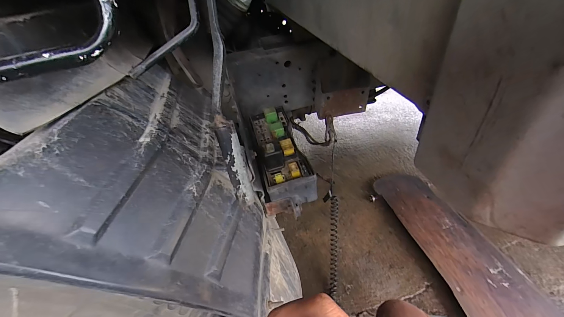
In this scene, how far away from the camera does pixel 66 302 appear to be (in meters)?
0.28

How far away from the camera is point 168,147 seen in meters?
0.29

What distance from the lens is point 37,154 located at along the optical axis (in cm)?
20.3

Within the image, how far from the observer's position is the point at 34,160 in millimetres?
200

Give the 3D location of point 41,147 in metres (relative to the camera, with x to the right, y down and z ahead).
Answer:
(-0.201, -0.009, 0.206)

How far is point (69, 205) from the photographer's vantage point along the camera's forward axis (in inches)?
8.17

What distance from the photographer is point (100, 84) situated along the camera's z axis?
0.26m

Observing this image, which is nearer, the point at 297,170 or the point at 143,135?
the point at 143,135

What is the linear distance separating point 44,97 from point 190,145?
144mm

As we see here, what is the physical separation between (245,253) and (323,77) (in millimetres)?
498

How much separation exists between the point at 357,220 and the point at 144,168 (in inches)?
37.19

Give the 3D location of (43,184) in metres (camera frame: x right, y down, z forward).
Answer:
(-0.193, 0.021, 0.199)

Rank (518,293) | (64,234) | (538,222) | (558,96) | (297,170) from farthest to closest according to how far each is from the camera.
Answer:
(518,293) > (297,170) > (64,234) > (538,222) > (558,96)

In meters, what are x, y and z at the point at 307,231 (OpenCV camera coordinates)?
(0.106, 0.296, 1.002)

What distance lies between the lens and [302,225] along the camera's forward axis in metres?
1.02

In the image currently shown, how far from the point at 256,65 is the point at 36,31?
44.7 centimetres

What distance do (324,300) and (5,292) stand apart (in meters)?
0.32

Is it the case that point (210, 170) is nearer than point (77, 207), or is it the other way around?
point (77, 207)

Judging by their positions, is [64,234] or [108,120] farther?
[108,120]

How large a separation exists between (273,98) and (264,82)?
5.4 cm

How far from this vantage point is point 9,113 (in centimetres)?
20.4

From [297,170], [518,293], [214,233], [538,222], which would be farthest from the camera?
[518,293]

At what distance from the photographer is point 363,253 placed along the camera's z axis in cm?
91.8
